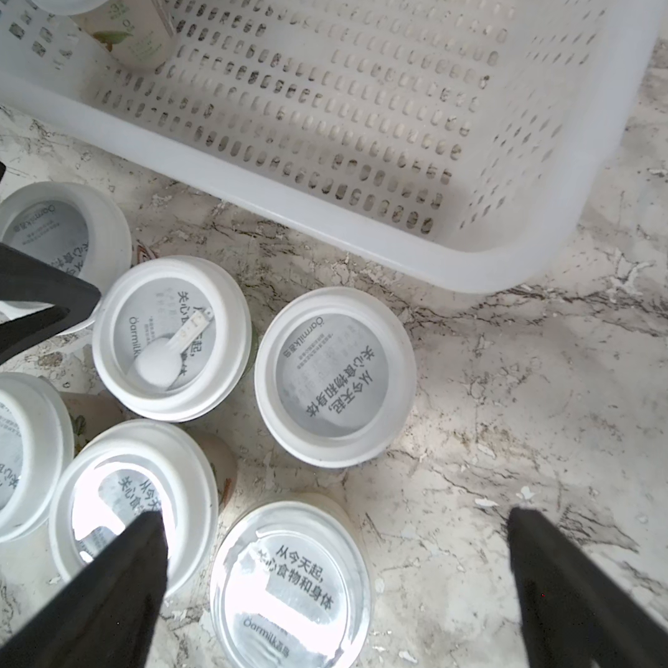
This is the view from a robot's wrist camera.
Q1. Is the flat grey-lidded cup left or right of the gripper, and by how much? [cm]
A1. 1.7 cm left

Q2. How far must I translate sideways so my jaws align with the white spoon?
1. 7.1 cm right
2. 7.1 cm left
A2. 2.

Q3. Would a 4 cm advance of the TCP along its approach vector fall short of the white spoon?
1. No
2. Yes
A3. 2.

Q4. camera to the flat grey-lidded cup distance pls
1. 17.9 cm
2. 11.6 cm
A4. 1.

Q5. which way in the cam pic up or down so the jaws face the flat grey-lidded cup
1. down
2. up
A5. 1.

